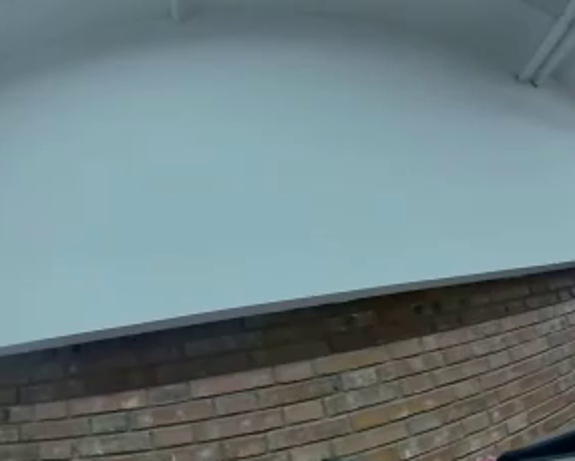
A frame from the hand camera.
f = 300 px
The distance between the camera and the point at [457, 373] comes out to 32.4 in.
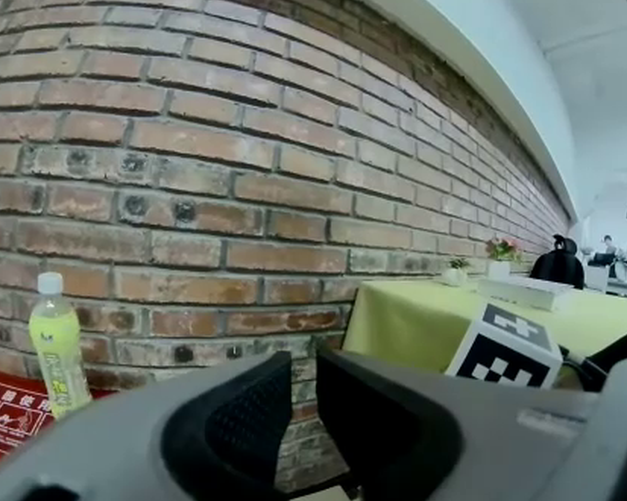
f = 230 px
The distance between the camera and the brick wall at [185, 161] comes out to 12.1 in.
